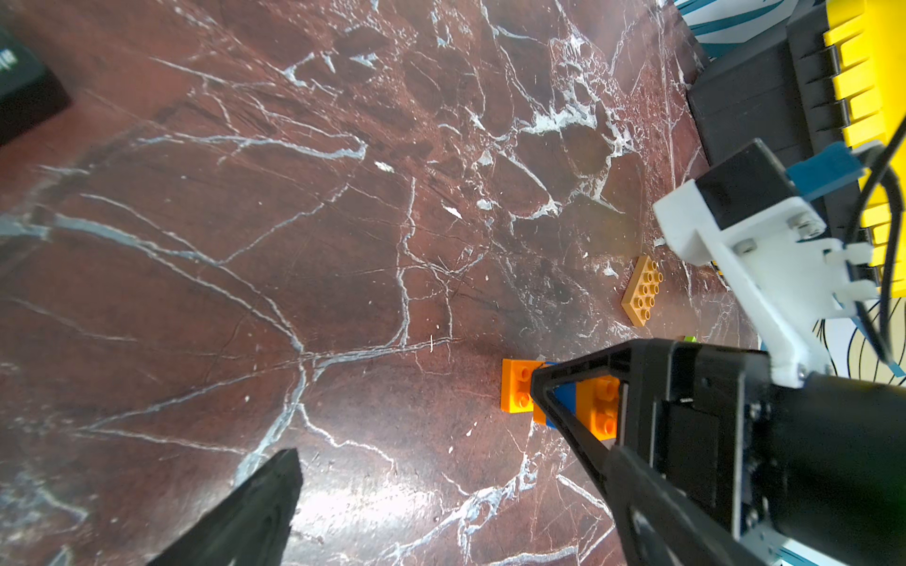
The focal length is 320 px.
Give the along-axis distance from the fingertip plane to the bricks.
9.3 cm

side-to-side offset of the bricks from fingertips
4.4 cm right

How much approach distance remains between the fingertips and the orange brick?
20.9 cm

